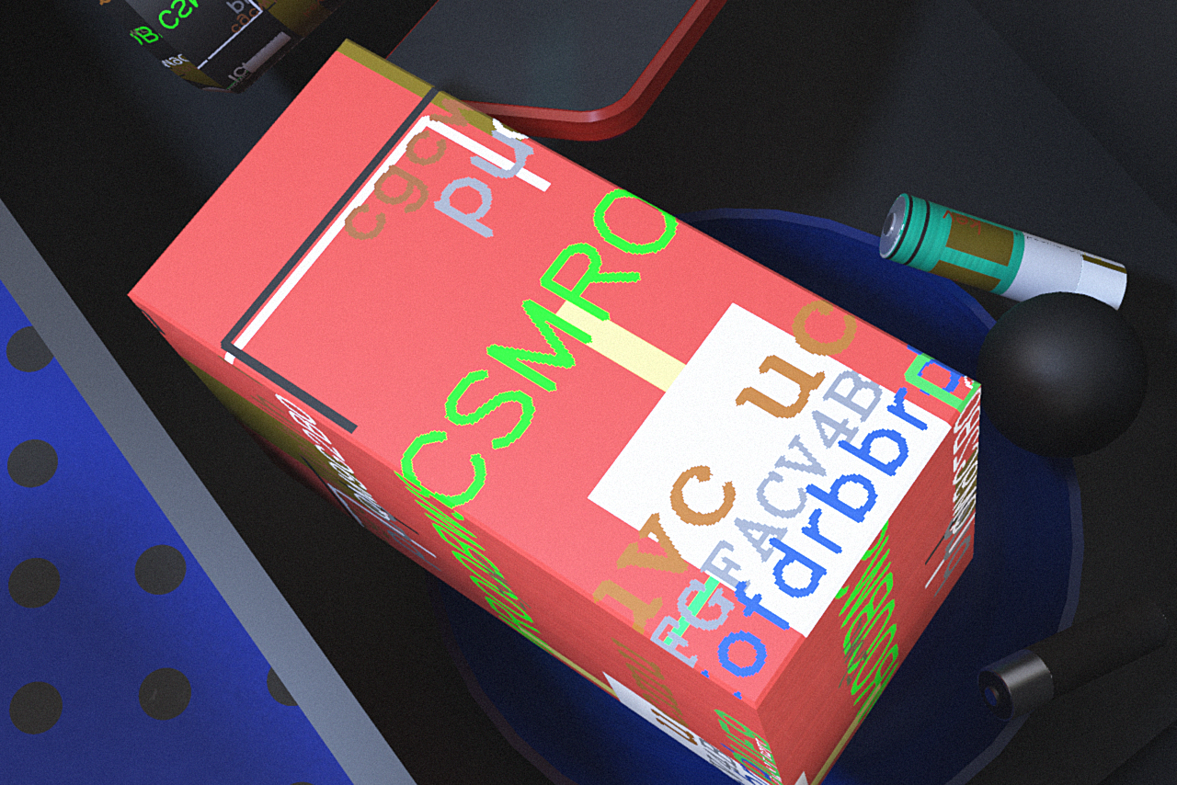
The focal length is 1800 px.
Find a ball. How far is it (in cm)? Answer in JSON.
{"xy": [1062, 374], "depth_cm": 44.1}
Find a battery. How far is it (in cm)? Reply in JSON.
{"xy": [993, 255], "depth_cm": 48.0}
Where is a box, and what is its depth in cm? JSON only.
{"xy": [581, 414], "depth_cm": 31.7}
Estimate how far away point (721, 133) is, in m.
0.552
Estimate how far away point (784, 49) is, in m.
0.562
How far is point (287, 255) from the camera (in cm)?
34.2
